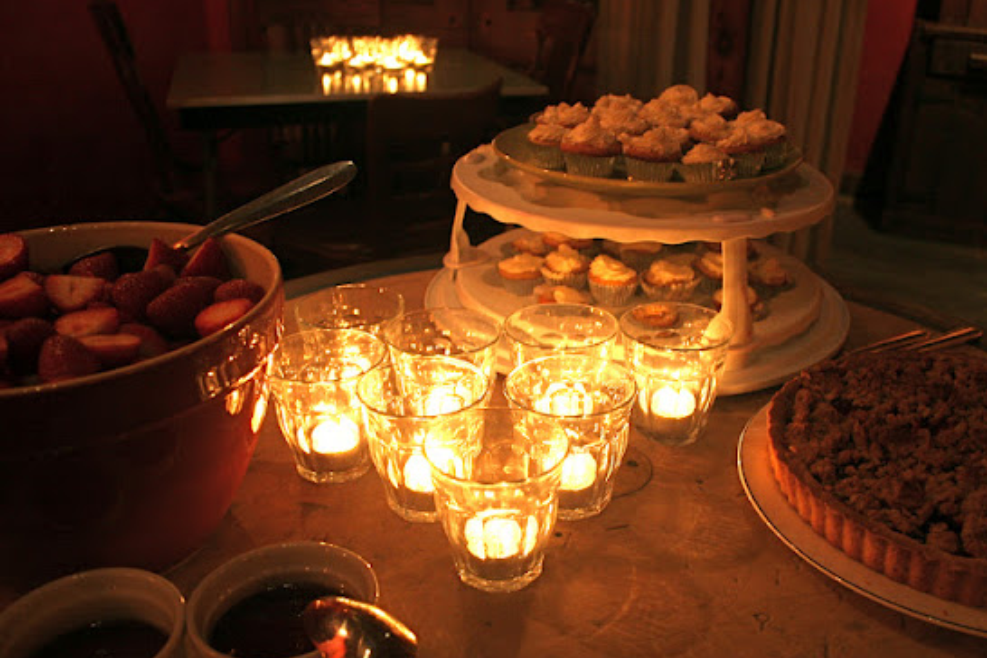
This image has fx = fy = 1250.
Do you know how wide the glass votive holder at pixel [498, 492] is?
approx. 6.6cm
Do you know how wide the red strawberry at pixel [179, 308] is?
approx. 3.9cm
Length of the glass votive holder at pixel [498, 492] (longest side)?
approx. 10.0cm
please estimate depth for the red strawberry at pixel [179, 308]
approx. 67.7cm
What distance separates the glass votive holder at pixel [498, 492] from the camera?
approx. 64.3cm
